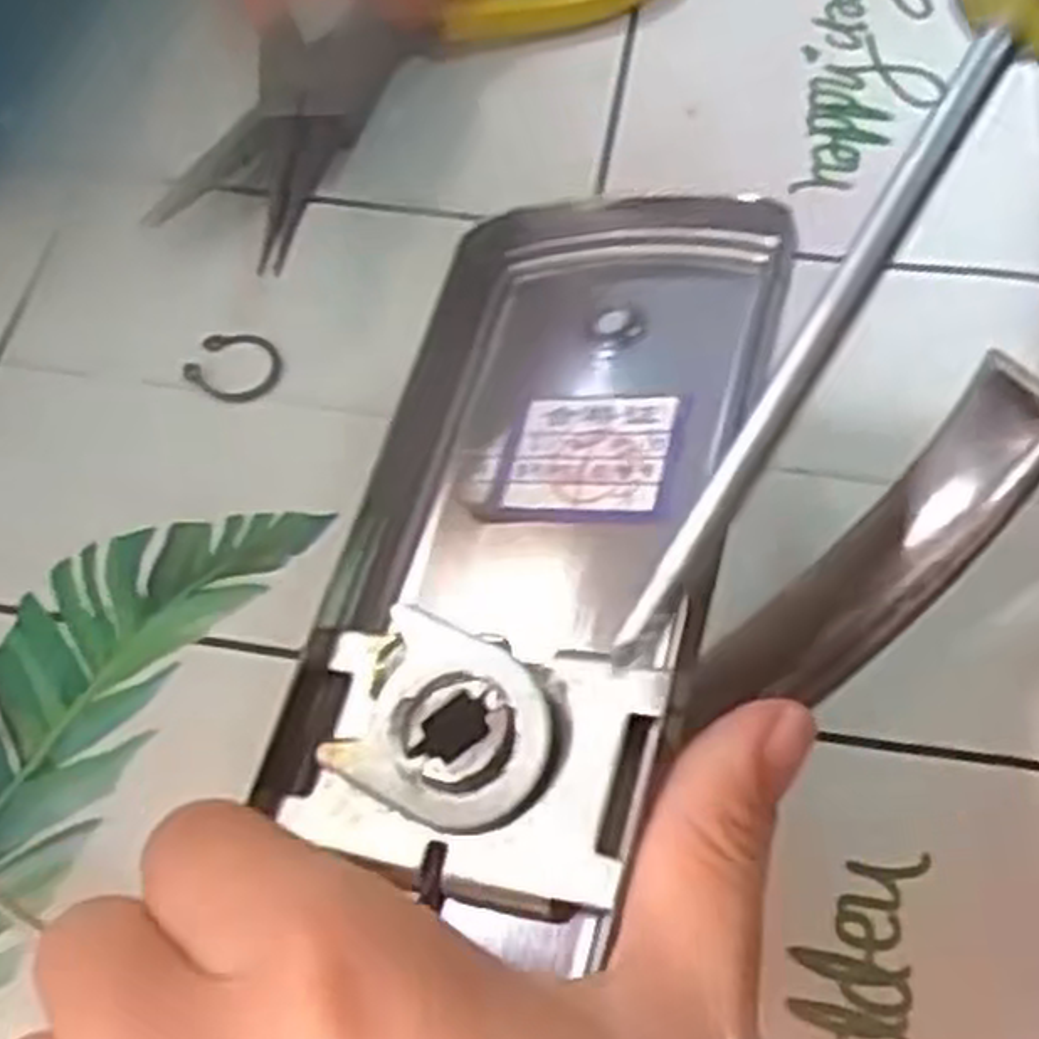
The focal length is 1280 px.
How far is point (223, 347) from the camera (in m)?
0.26
